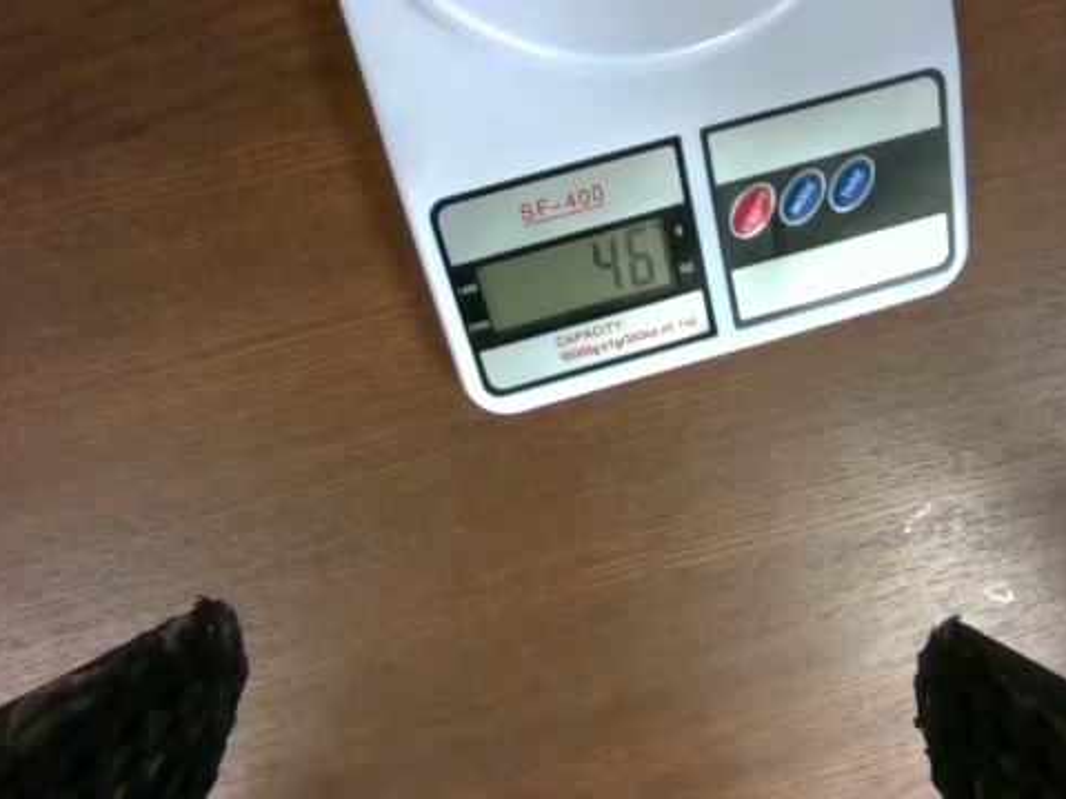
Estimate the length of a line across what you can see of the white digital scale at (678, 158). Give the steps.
True span ≈ 15.5 cm
Opposite edges: (405, 206), (964, 206)
Span in pixels = 964 − 405 = 559 px
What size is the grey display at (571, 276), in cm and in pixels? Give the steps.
True span ≈ 5.1 cm
Opposite edges: (486, 299), (666, 251)
Span in pixels = √((666 − 486)² + (299 − 251)²) = 186 px
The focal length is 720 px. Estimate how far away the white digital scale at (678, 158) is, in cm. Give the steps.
Depth = focal length × true span / span in pixels = 720 × 15.5 / 559 = 20.0 cm
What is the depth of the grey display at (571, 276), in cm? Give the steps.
Depth = focal length × true span / span in pixels = 720 × 5.1 / 186 = 19.7 cm
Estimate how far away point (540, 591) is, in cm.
23.6
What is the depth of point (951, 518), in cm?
24.5
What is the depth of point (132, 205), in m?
0.20
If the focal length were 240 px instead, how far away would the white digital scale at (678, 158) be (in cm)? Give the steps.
Depth = focal length × true span / span in pixels = 240 × 15.5 / 559 = 6.7 cm
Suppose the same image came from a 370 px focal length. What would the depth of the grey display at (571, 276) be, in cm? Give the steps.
Depth = focal length × true span / span in pixels = 370 × 5.1 / 186 = 10.1 cm
